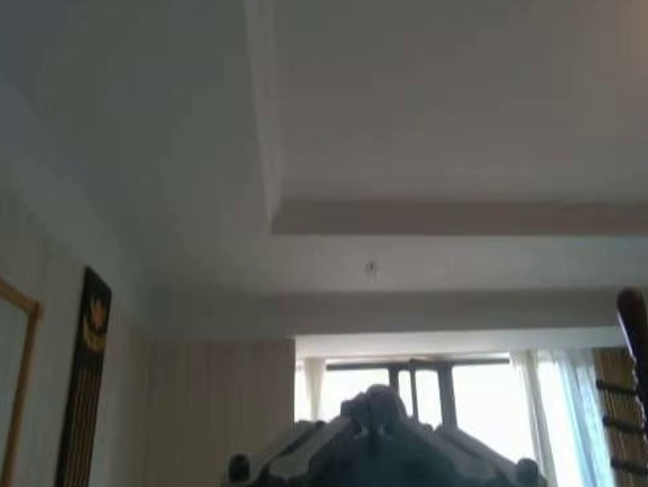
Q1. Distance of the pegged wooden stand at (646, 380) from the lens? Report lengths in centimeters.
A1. About 133.9 centimeters.

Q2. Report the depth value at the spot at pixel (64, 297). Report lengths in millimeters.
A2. About 2217 millimeters.

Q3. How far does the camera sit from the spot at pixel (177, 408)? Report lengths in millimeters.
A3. About 3387 millimeters.

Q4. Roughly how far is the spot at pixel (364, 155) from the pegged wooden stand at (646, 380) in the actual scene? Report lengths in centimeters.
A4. About 149.5 centimeters.

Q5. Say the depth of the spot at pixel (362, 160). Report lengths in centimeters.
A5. About 240.3 centimeters.

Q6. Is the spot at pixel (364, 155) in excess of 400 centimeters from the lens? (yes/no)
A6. No.

